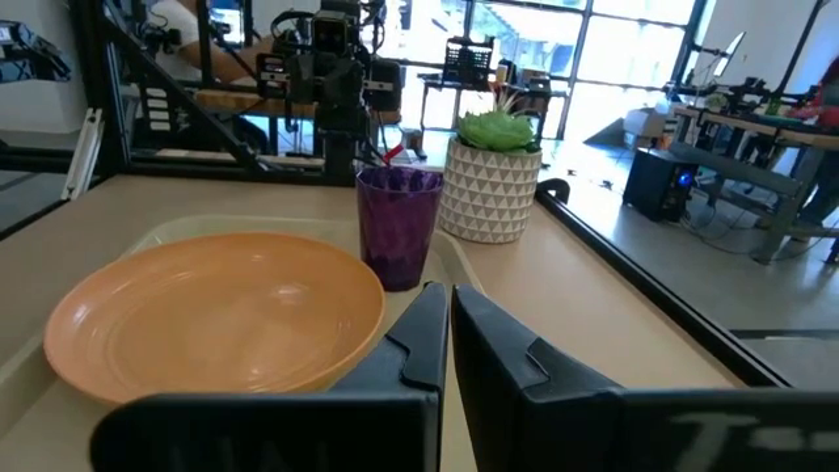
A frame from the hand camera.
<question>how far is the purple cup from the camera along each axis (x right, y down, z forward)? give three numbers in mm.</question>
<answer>-32, -6, 427</answer>
